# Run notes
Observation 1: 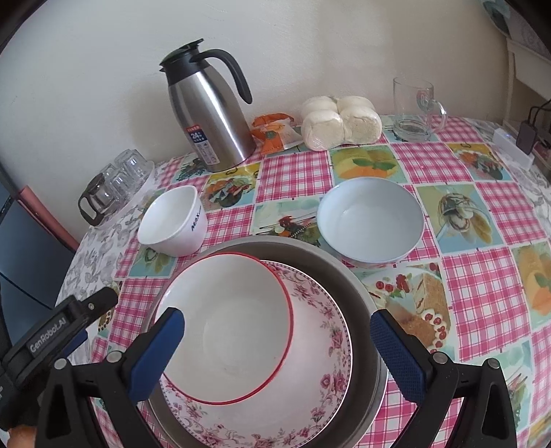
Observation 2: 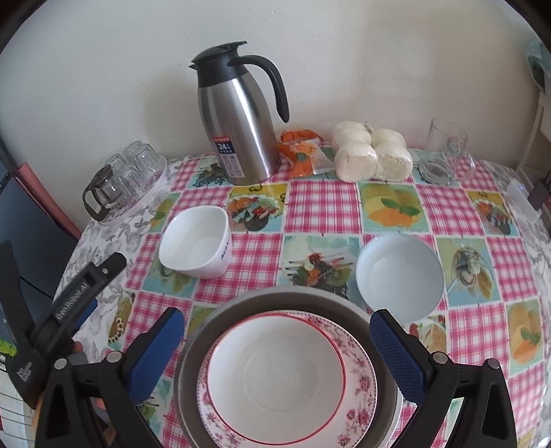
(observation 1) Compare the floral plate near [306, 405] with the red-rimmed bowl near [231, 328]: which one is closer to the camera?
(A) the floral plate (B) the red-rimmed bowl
A
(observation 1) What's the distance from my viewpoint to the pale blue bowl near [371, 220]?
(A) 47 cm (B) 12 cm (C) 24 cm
C
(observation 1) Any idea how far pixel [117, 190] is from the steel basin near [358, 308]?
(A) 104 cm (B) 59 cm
B
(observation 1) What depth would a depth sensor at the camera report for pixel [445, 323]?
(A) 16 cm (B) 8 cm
A
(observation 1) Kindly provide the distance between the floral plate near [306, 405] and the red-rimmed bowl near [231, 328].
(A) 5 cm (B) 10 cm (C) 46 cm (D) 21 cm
B
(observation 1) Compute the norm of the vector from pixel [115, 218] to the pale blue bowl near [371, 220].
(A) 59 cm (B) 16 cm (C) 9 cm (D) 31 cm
A
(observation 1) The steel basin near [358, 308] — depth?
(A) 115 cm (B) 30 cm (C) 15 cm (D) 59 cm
C
